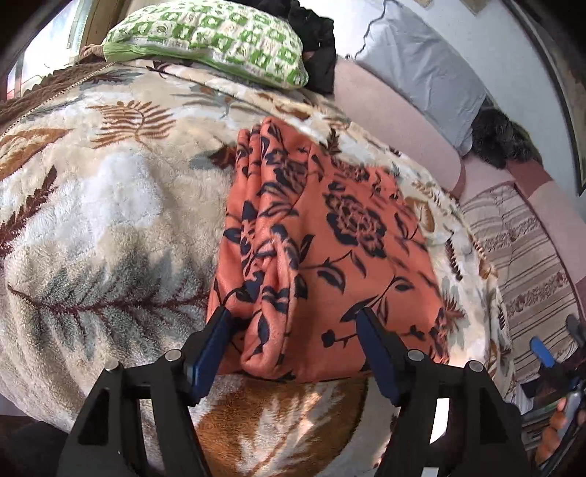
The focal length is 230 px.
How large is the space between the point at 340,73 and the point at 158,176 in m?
0.60

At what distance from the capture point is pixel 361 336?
0.321 feet

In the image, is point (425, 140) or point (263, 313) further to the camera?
point (425, 140)

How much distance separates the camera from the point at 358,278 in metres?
0.16

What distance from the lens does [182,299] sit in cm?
12.4

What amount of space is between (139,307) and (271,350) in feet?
0.27

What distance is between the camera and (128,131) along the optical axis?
6.60 inches

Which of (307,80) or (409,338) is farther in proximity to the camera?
(307,80)

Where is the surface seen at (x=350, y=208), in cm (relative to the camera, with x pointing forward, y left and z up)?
(19.7, -5.3, 3.9)

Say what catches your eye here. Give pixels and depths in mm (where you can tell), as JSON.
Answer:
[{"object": "leaf-patterned fleece blanket", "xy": [95, 228]}, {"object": "folded orange floral cloth", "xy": [329, 250], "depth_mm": 156}, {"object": "green-and-white checked pillow", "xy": [216, 40]}]

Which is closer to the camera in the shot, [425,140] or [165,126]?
[165,126]

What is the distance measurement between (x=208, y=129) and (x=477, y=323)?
58.6cm

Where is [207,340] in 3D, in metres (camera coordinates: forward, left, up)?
(0.079, 0.033, -0.035)

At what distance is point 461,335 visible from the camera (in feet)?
0.91

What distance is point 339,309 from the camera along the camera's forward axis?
0.14 m

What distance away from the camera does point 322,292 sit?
0.14 m

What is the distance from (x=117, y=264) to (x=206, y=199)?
92mm

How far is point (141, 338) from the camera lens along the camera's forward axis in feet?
0.32
